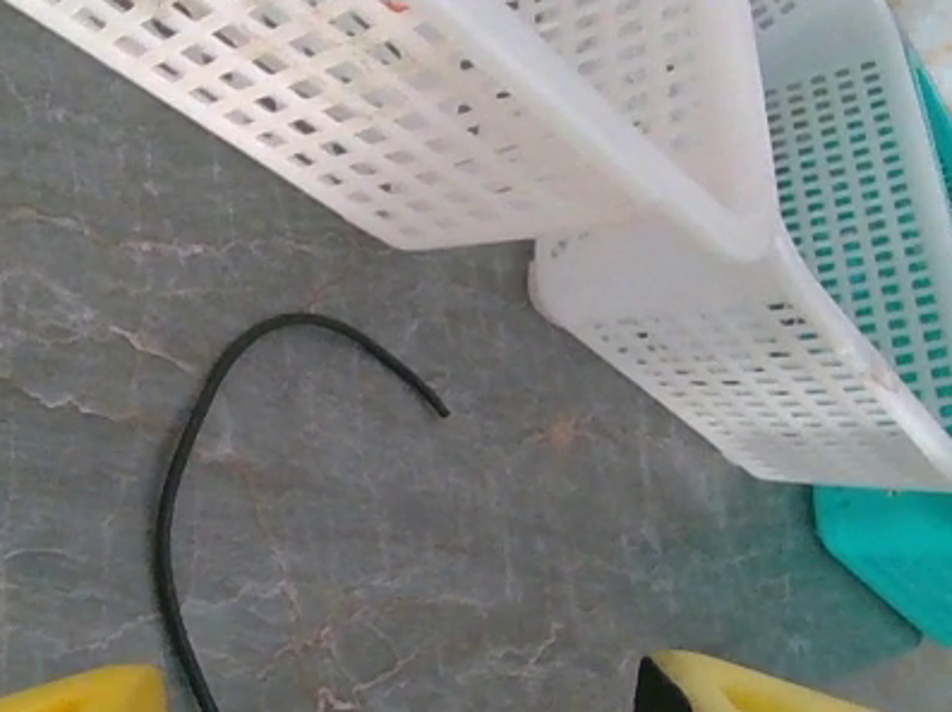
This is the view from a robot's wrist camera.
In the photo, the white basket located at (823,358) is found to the right of the gripper.
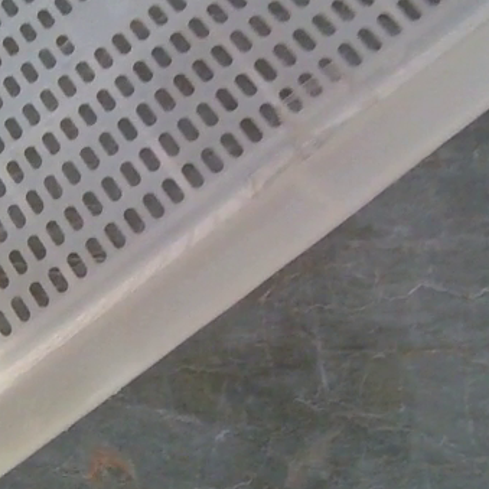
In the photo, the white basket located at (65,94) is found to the left of the gripper.
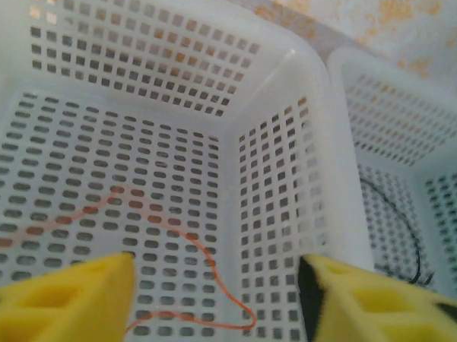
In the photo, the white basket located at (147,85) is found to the left of the gripper.
